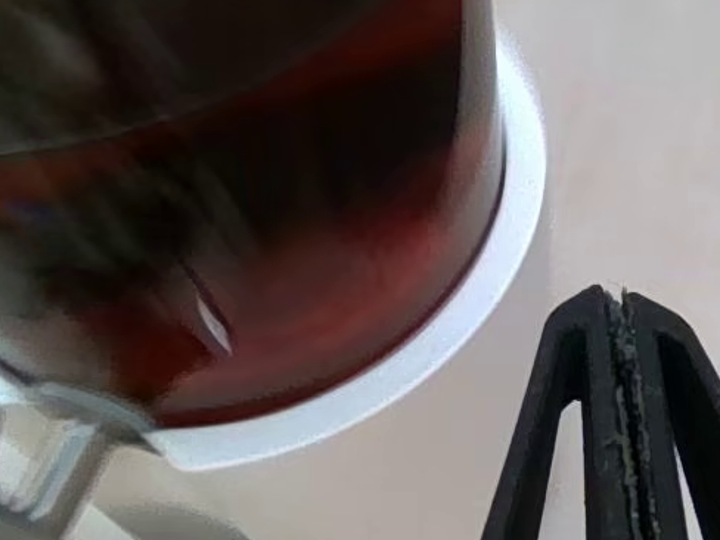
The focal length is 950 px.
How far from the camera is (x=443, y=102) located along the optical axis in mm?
229

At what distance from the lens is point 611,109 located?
62.1 cm

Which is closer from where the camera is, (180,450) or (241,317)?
(241,317)

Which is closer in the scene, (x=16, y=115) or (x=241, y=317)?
(x=16, y=115)

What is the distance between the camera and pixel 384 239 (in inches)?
9.52

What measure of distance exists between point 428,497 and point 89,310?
14.8 cm

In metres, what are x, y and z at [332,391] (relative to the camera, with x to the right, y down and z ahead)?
(-0.007, 0.035, 0.272)

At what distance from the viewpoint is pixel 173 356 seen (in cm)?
25.0

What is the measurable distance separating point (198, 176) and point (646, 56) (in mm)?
514

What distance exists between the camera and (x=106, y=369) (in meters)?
0.256

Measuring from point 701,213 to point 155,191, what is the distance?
44.0 cm

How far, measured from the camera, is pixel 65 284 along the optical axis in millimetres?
221

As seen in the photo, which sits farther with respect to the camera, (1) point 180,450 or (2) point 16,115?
(1) point 180,450

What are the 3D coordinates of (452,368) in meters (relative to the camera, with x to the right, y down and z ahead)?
(0.027, 0.029, 0.276)

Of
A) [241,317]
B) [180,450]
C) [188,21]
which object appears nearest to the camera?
[188,21]

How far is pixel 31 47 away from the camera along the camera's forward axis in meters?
0.172

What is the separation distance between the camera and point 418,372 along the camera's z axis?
0.270 meters

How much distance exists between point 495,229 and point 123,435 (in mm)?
125

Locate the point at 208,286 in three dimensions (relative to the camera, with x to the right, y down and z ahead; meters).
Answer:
(-0.034, 0.004, 0.227)

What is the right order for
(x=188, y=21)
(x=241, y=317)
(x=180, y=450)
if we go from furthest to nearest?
(x=180, y=450)
(x=241, y=317)
(x=188, y=21)

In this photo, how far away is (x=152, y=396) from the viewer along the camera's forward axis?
266 millimetres

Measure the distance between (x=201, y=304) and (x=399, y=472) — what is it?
0.347 ft

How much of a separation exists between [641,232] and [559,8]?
0.204 metres
